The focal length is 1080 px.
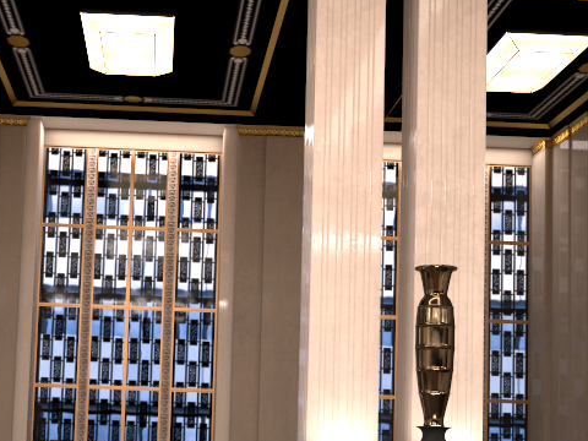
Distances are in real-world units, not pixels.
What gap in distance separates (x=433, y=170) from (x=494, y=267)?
791 centimetres

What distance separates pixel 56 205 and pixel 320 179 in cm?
817

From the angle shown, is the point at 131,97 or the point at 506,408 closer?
the point at 131,97

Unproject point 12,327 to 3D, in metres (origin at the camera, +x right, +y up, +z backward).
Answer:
(-4.47, -1.69, -16.80)

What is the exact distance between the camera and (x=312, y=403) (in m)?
10.4

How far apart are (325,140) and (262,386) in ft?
23.1

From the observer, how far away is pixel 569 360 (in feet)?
55.9

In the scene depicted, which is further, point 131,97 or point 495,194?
point 495,194

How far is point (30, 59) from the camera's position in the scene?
50.4 feet

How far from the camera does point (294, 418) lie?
17040mm

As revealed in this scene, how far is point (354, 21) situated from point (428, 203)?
1.99 m

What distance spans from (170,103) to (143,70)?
2101 mm

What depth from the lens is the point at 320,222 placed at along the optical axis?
10.8m

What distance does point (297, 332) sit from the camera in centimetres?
1733

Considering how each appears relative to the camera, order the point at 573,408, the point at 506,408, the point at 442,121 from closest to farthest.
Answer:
1. the point at 442,121
2. the point at 573,408
3. the point at 506,408

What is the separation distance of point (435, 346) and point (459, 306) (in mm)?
1633

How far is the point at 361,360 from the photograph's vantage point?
34.8 feet

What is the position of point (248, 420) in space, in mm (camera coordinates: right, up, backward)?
(-722, -3185, -16986)

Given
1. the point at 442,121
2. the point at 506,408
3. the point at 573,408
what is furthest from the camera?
the point at 506,408

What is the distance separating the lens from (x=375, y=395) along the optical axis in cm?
1054

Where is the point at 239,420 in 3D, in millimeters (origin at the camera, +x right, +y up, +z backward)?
(-858, -3182, -16964)

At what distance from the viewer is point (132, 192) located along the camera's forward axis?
18.1 m

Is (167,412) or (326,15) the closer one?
(326,15)
